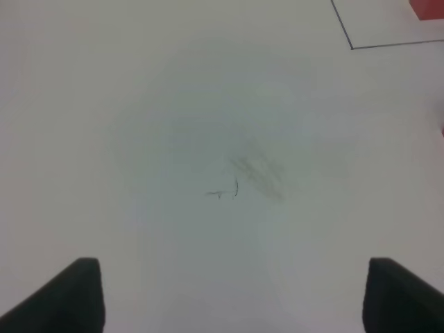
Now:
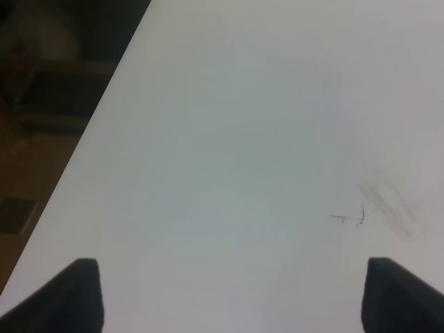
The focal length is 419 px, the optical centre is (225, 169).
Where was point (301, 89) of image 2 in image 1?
[163, 73]
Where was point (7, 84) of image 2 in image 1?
out of view
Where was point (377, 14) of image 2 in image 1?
out of view
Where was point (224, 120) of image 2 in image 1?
[87, 116]
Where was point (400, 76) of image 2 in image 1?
[254, 48]
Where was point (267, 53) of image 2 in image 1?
[123, 40]
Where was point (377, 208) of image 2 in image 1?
[248, 177]
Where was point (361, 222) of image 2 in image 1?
[235, 193]
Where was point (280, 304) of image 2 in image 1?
[169, 291]
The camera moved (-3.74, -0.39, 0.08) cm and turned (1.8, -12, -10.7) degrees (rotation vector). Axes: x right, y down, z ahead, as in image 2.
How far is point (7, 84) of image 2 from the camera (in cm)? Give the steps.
Same point in image 1: out of view, so can't triangulate
Estimated depth ≈ 174.6 cm
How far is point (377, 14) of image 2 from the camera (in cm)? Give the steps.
Same point in image 1: out of view, so can't triangulate
Estimated depth ≈ 55.6 cm
